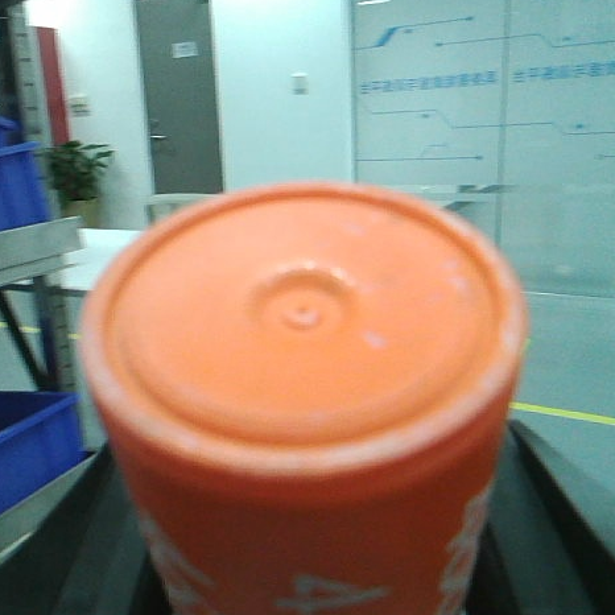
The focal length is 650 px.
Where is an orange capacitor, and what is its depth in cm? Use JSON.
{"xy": [304, 346], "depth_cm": 7.2}
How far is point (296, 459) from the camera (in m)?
0.06
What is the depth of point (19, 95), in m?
1.36
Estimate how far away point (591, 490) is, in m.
0.08
